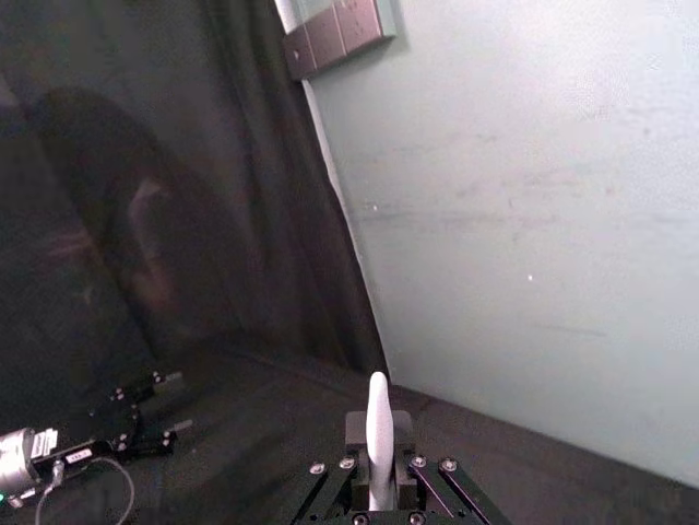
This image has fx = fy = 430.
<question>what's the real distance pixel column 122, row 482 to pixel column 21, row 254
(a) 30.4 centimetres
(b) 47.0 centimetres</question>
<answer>(b) 47.0 centimetres</answer>
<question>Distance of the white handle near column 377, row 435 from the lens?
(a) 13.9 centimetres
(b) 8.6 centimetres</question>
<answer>(a) 13.9 centimetres</answer>
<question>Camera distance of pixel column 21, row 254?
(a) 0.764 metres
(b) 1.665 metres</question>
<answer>(a) 0.764 metres</answer>
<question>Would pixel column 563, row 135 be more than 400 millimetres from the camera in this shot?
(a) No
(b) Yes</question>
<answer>(b) Yes</answer>
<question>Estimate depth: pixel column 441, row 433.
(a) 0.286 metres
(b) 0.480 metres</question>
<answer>(b) 0.480 metres</answer>
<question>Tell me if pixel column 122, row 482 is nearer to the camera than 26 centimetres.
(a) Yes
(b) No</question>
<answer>(b) No</answer>
